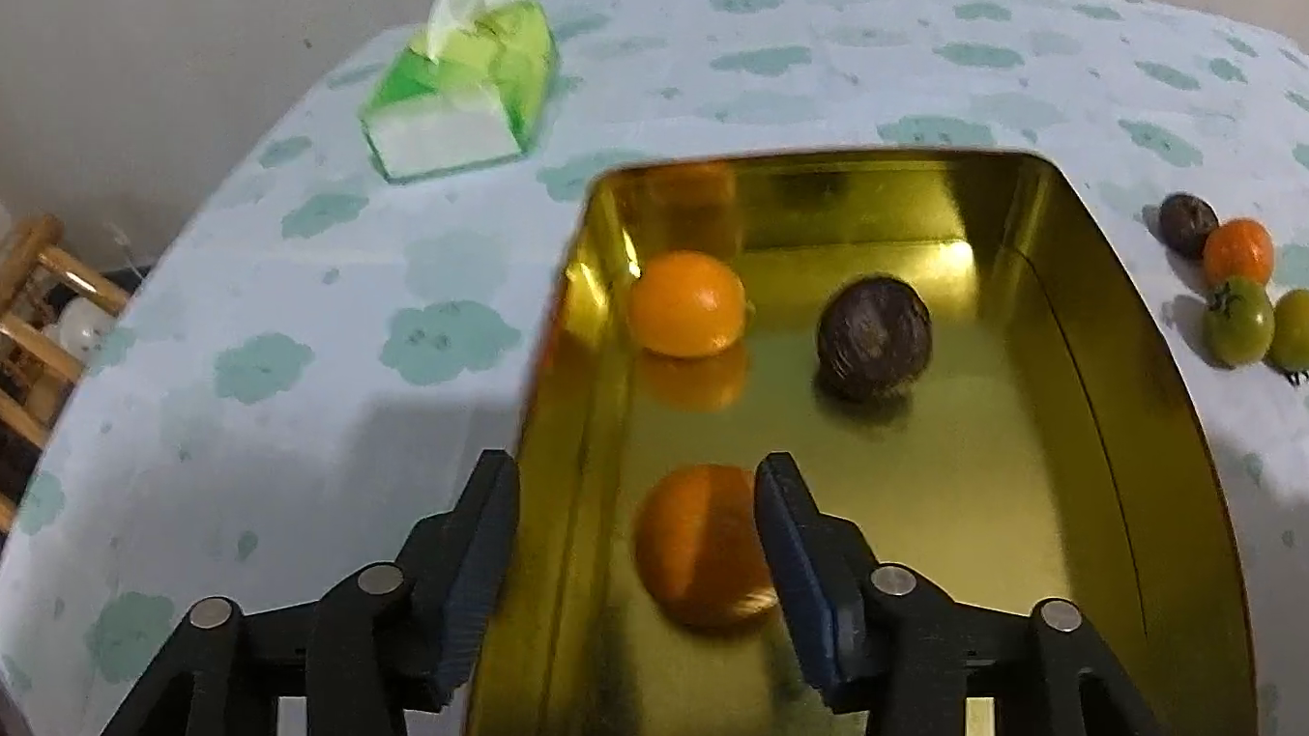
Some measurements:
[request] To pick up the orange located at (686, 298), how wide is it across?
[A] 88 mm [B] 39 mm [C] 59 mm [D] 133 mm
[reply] B
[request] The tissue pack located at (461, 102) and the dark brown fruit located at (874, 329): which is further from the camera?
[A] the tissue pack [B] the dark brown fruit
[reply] A
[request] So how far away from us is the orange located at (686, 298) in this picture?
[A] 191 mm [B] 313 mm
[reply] A
